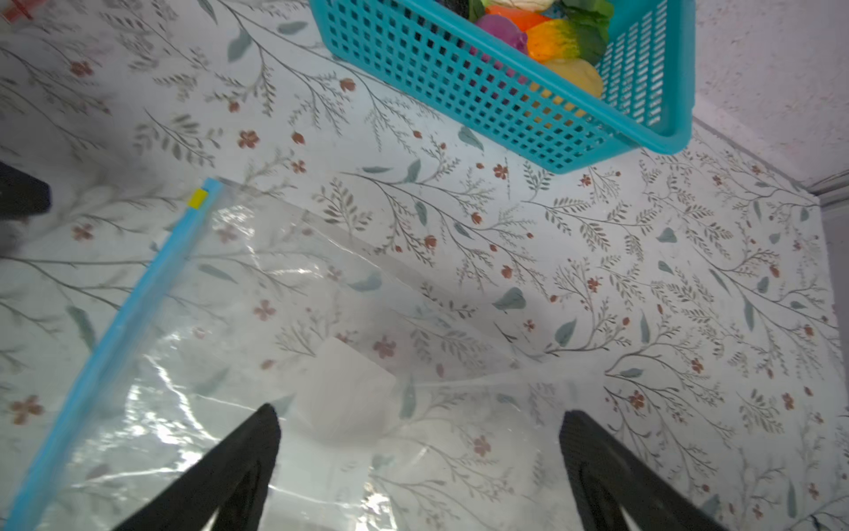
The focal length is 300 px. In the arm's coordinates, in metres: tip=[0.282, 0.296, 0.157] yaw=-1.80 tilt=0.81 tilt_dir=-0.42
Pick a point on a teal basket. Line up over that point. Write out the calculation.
Teal basket: pixel (408, 41)
Where the gripper would land: (381, 391)
Offset right in the picture ~ 0.005 m
Offset up in the picture ~ 0.247 m
Picture right, in the arm's axes = (cos(yaw), sin(yaw)) = (cos(-1.80), sin(-1.80)) = (-0.227, -0.974)
Picture up, in the arm's axes = (-sin(yaw), cos(yaw)) = (0.974, -0.227)
Move = offset right * picture right + offset up * picture up = 0.005 * (-0.227, -0.974) + 0.247 * (0.974, -0.227) = (0.239, -0.061) m
Target = tip + move = (0.282, 0.296) + (0.239, -0.061) = (0.521, 0.235) m
Length of the move = sqrt(0.239**2 + (-0.061)**2) = 0.247 m
Lined up already (within 0.02 m)? 0.247 >= 0.02, so no
